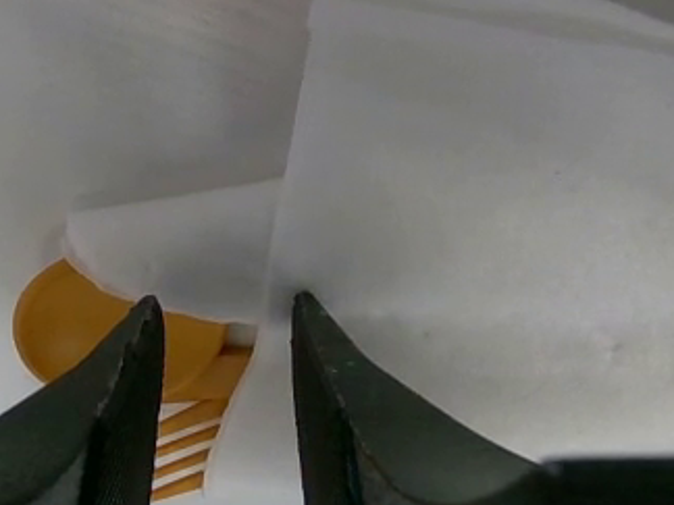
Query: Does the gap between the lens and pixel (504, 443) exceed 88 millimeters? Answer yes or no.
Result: yes
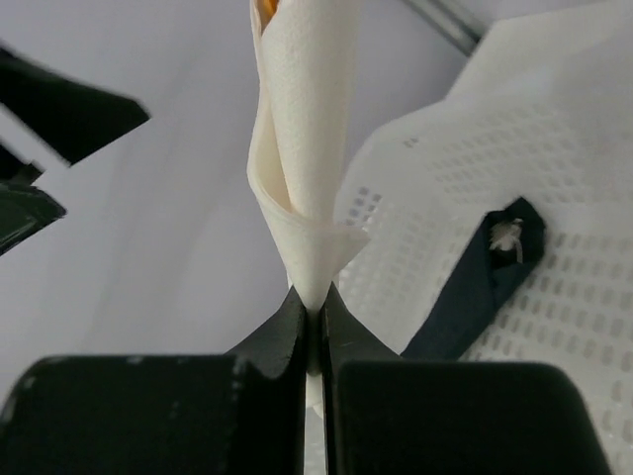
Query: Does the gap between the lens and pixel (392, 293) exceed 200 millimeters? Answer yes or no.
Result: yes
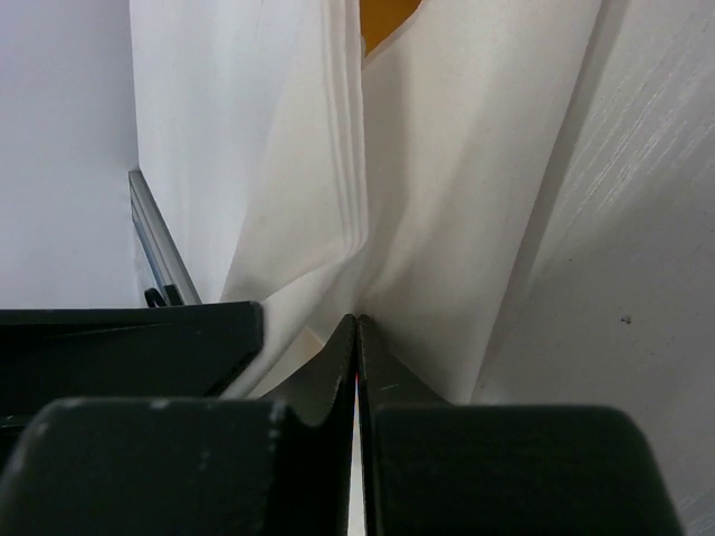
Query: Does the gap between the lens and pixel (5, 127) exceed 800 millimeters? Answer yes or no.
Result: no
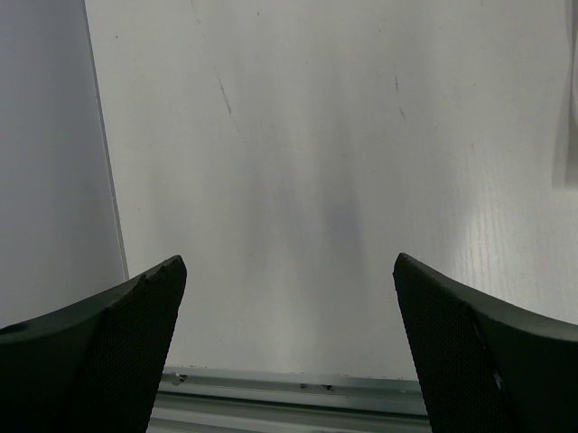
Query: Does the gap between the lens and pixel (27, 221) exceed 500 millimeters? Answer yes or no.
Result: no
